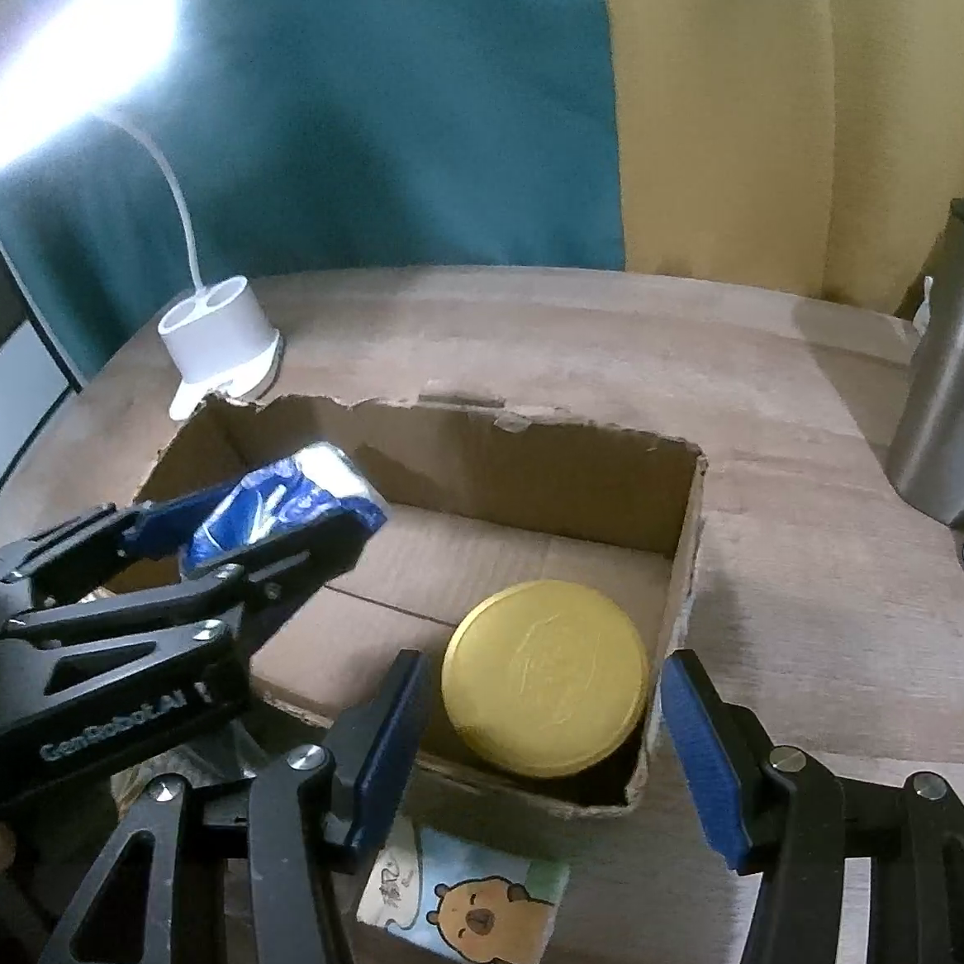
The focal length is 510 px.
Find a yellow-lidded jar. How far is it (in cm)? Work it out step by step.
Position in the image: (545, 672)
Endpoints: (454, 724), (638, 632)
Size in the image = √((638 − 454)² + (724 − 632)²) = 206 px
Actual size ≈ 5.6 cm
Distance from the camera = focal length × actual size ÷ size in the image = 510 × 5.6 ÷ 206 = 13.9 cm
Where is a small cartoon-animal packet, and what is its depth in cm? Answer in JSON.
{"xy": [481, 908], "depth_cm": 12.7}
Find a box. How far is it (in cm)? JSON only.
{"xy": [500, 497], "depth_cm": 22.1}
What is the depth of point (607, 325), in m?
0.340
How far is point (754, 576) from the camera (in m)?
0.213
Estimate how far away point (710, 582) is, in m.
0.214
